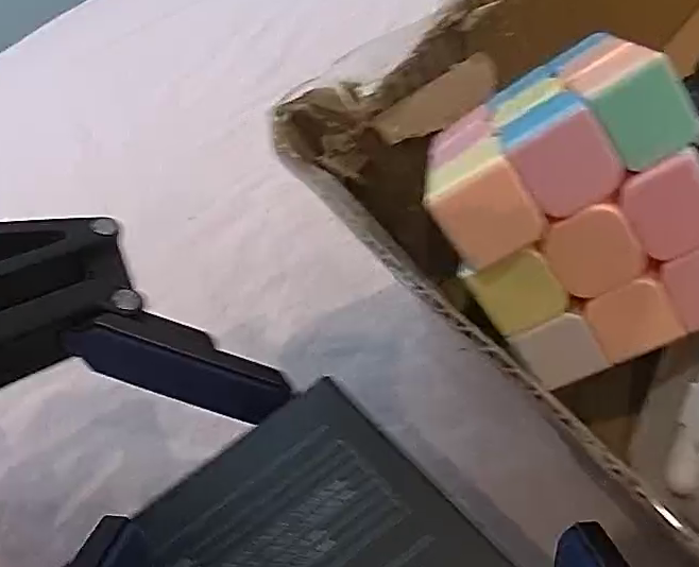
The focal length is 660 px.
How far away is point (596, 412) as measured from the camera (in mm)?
168

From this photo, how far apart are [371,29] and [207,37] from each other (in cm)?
12.9

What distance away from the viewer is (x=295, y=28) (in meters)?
0.42

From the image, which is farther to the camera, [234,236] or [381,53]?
[234,236]

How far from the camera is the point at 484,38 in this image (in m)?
0.19

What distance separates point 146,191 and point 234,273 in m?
0.09

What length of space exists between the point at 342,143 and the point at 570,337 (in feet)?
0.26

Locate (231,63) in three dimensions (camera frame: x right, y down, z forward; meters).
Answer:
(-0.076, -0.144, 0.405)

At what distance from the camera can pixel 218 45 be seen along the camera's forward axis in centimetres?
43.3

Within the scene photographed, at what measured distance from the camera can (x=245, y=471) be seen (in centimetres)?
14.6

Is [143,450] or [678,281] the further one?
[143,450]

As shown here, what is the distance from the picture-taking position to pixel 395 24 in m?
0.39

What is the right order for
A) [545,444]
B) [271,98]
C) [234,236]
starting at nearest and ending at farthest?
[545,444], [234,236], [271,98]

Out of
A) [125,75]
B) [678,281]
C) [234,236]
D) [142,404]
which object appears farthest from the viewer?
[125,75]

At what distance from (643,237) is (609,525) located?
86 millimetres

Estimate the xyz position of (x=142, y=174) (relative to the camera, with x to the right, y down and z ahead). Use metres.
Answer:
(-0.109, -0.060, 0.336)

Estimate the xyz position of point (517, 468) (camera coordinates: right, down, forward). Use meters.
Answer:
(0.049, 0.053, 0.182)

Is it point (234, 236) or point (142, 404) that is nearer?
point (142, 404)

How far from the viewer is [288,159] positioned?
0.17m

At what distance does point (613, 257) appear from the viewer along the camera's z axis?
129 mm

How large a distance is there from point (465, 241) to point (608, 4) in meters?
0.14

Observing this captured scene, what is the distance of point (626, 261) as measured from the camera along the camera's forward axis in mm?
128

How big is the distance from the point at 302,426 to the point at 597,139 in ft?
0.30
